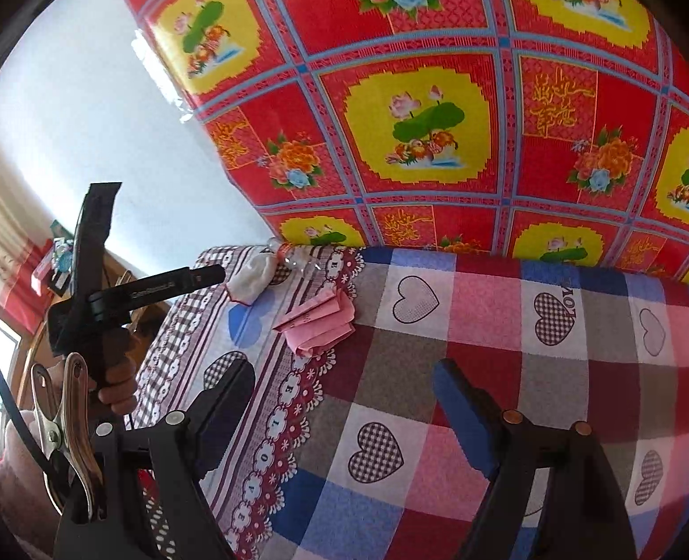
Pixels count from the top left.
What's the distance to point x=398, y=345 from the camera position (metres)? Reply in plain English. In this image, the depth of point x=398, y=345 is roughly 0.253 metres.
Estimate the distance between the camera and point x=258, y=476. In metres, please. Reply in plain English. The camera is separated from point x=258, y=476 by 0.212 metres.
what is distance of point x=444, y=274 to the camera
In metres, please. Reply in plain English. The photo places point x=444, y=274 at a depth of 0.279 metres.
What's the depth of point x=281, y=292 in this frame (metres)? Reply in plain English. The distance between the camera and point x=281, y=292 comes out to 0.343 metres.
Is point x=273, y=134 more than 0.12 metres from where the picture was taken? yes
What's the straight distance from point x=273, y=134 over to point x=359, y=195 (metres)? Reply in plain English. The segment joining point x=273, y=134 and point x=359, y=195 has a length of 0.111 metres.
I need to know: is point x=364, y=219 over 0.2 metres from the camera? yes
